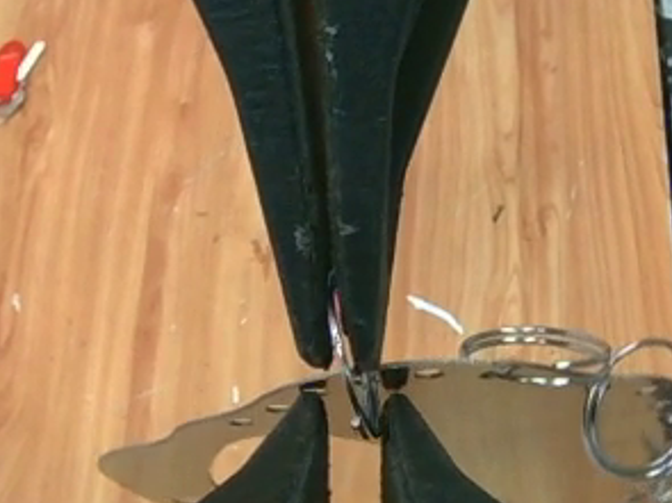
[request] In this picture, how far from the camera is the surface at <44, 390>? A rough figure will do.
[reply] roughly 0.52 metres
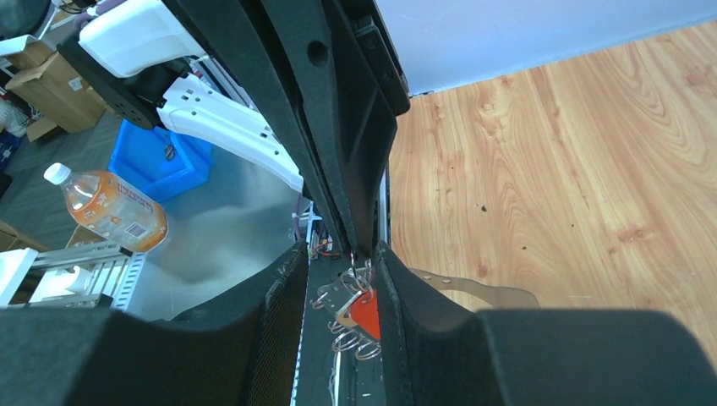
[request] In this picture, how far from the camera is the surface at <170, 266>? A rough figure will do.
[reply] roughly 0.64 metres
